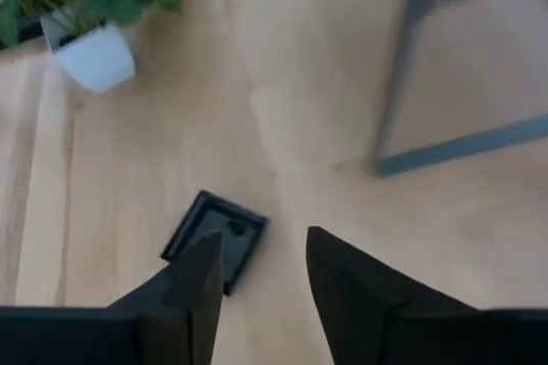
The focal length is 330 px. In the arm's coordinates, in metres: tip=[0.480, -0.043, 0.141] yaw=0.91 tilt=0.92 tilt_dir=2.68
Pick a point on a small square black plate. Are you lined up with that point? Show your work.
Small square black plate: pixel (214, 214)
Spot straight below the gripper: (294, 309)
Error right in the picture: about -0.055 m
Error up in the picture: about 0.070 m
Picture right, in the arm's axes = (cos(yaw), sin(yaw)) = (cos(0.91), sin(0.91)) = (0.614, 0.790)
Picture up, in the arm's axes = (-sin(yaw), cos(yaw)) = (-0.790, 0.614)
Move = error right * picture right + error up * picture up = -0.055 * (0.614, 0.790) + 0.070 * (-0.790, 0.614) = (-0.089, 0.000) m
Target = tip + move = (0.480, -0.043) + (-0.089, 0.000) = (0.391, -0.043) m
Distance to move = sqrt((-0.089)^2 + 0.000^2) = 0.089 m
Lined up (within 0.02 m)? 0.089 >= 0.02, so no
